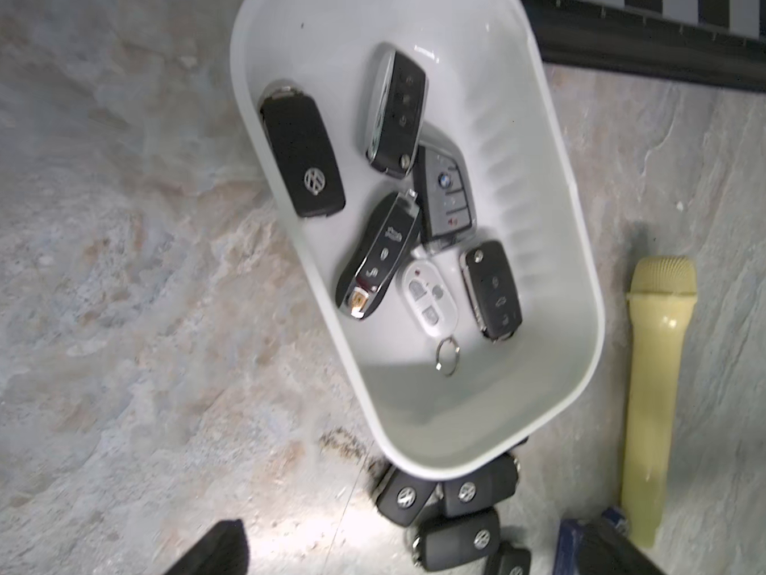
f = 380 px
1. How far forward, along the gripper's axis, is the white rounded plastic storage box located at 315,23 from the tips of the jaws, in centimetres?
17.8 centimetres
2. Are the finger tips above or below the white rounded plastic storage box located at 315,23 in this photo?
below
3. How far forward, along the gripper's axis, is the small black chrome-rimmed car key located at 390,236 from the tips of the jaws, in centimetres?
16.5 centimetres
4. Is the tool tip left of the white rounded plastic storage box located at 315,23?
no
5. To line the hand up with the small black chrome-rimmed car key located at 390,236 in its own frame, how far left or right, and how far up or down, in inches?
left 0.4 inches, up 1.0 inches
